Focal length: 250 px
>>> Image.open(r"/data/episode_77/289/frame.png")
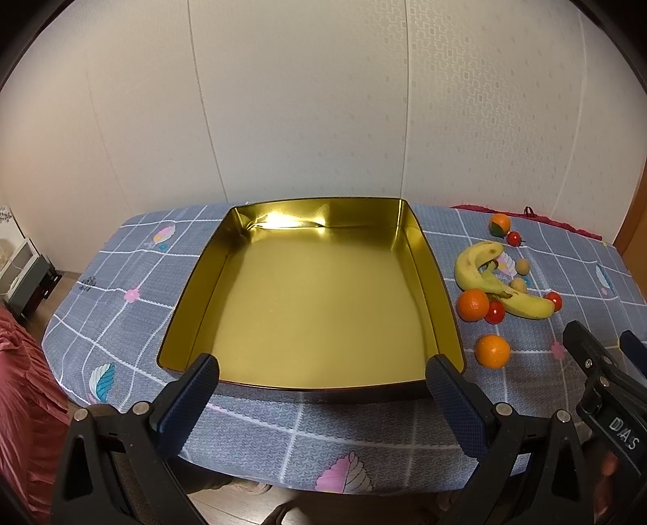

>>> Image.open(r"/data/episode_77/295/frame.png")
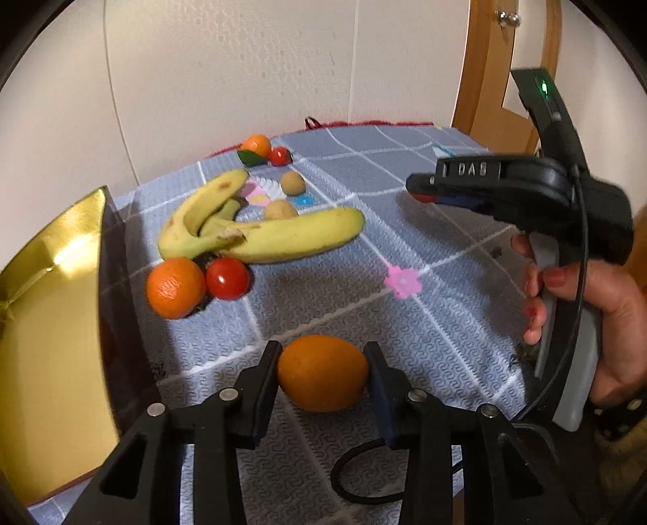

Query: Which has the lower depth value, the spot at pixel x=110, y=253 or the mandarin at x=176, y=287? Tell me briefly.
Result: It's the mandarin at x=176, y=287.
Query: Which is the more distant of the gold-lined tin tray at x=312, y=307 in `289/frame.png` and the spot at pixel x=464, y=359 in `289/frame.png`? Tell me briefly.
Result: The gold-lined tin tray at x=312, y=307 in `289/frame.png` is farther.
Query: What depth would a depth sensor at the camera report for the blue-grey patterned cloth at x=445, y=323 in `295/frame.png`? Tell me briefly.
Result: The depth is 15.4 cm.
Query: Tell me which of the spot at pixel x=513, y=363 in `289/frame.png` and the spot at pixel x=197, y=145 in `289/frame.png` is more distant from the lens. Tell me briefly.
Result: Probably the spot at pixel x=197, y=145 in `289/frame.png`.
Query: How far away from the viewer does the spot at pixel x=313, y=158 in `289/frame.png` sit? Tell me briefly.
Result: The spot at pixel x=313, y=158 in `289/frame.png` sits about 44.4 cm away.
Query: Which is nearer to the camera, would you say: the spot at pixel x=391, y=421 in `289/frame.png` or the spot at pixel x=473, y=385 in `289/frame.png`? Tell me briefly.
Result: The spot at pixel x=473, y=385 in `289/frame.png` is closest.
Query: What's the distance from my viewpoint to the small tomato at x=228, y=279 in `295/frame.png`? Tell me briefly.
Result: 14.8 cm, roughly.
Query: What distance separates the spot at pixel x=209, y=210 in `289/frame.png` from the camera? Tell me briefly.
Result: Its depth is about 48.4 cm.
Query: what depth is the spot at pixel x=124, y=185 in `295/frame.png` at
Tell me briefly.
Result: That's 28.3 cm.
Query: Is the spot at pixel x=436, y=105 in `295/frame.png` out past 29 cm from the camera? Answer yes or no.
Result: Yes.
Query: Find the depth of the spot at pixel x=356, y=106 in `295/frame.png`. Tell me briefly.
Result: Somewhere near 39.6 cm.
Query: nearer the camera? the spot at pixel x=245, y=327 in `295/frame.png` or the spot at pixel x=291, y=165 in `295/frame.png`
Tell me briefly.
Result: The spot at pixel x=245, y=327 in `295/frame.png` is closer to the camera.
